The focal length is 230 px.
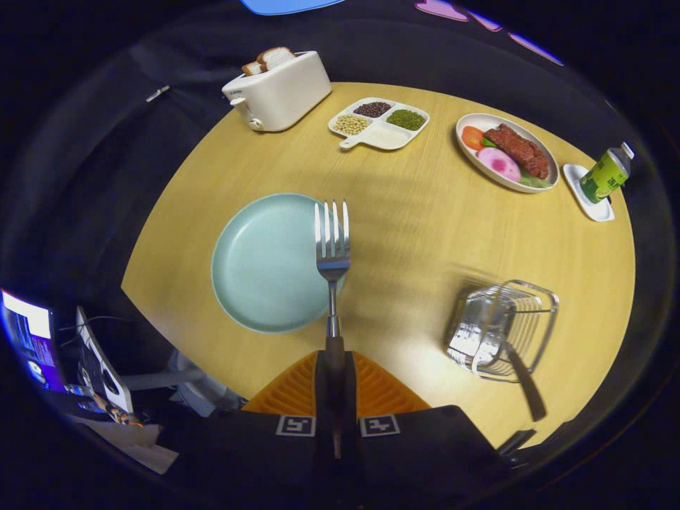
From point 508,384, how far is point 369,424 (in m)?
0.288

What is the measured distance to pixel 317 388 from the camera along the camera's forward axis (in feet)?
0.289

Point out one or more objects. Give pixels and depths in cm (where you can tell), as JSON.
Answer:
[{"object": "clear-looking wire cutlery holder", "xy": [502, 329]}, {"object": "round pale-green plate", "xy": [265, 263], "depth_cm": 31.6}, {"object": "small white square coaster", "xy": [598, 212]}, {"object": "white divided dish", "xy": [380, 124], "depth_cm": 35.8}, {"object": "lit screen", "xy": [31, 336]}, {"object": "white toaster", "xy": [279, 92]}]

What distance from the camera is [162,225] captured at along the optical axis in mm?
405

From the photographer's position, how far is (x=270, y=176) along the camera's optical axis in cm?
37.8

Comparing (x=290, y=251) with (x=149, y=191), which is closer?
(x=290, y=251)

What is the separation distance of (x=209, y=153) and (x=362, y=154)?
1.257 ft

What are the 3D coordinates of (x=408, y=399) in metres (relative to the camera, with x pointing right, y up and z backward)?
(0.030, -0.071, -0.078)

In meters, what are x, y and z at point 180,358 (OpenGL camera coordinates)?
(-1.038, -0.758, -1.092)

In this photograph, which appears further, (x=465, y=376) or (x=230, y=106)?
(x=230, y=106)

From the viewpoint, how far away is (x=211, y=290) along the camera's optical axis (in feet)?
1.076

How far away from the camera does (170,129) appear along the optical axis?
59.9 cm

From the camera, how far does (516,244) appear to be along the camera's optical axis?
25.9 centimetres

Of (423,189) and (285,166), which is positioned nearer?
(423,189)

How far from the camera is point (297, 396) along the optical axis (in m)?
0.082

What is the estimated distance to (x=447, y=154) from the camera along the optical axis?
33.1 cm

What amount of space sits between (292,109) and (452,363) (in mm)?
561

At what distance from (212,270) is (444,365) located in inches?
13.70
